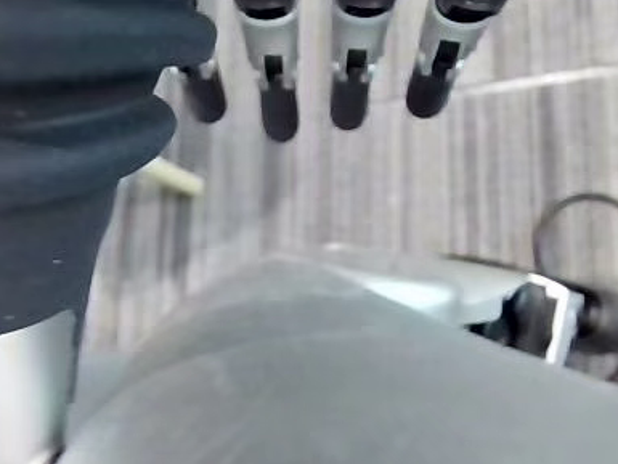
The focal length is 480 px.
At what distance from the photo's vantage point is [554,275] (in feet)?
1.476

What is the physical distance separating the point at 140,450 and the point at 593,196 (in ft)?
1.475

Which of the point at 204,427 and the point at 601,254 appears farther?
the point at 601,254

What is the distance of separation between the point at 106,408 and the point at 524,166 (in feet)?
1.441

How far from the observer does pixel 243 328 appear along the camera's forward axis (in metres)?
0.162

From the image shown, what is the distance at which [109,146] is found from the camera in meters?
0.073

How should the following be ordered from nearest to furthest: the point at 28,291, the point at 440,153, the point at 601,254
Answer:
the point at 28,291 < the point at 601,254 < the point at 440,153

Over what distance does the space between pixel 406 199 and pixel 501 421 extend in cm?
42.0

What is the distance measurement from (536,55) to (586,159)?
12.1cm

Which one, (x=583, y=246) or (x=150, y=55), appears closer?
(x=150, y=55)

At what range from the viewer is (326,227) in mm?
562

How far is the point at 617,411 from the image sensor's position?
0.120m

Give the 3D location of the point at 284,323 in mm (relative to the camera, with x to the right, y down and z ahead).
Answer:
(-7, 29, 160)

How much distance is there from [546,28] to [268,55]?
0.455 metres

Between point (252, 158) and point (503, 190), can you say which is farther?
point (252, 158)

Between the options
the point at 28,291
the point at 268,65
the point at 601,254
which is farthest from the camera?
the point at 601,254

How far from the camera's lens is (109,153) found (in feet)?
0.242

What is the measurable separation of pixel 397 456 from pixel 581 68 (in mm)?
475

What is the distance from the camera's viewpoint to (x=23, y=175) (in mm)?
68

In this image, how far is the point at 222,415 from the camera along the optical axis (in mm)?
127

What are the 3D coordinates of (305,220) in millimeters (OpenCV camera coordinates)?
(-3, -14, 575)

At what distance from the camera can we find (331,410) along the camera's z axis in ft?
0.404

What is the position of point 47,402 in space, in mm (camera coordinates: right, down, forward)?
(-72, 46, 145)
